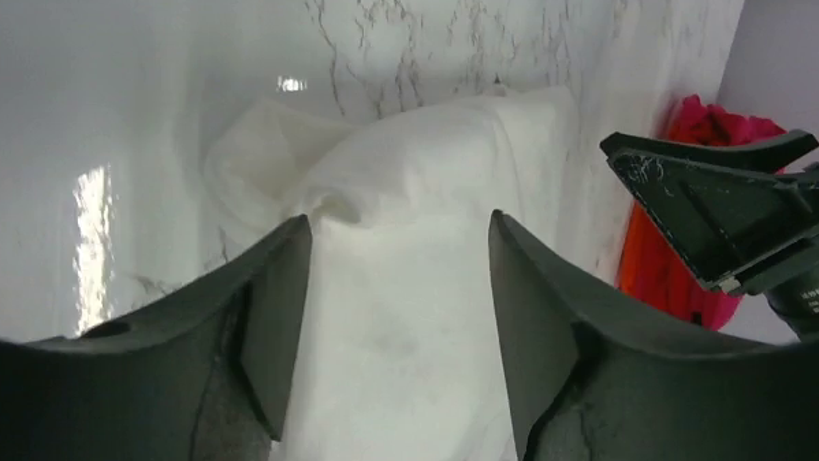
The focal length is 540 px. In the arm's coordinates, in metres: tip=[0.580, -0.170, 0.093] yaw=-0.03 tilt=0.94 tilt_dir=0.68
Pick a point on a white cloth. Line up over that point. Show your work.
White cloth: pixel (399, 401)
Where the gripper would land: (250, 163)
Gap right in the picture ≈ 0.037 m
Gap up in the picture ≈ -0.112 m
Picture right, in the arm's axes = (cos(yaw), sin(yaw)) = (cos(-0.03), sin(-0.03)) = (1.000, -0.030)
Picture up, in the arm's axes = (-sin(yaw), cos(yaw)) = (0.030, 1.000)
Move = gap right × picture right + gap up × picture up = 0.037 × (1.000, -0.030) + (-0.112) × (0.030, 1.000) = (0.034, -0.113) m
Goal = tip + move = (0.580, -0.170) + (0.034, -0.113) = (0.614, -0.283) m
Distance to move = √(0.034² + (-0.113)²) = 0.118 m
Lined up before moving (within 0.02 m)? 0.118 ≥ 0.02, so no
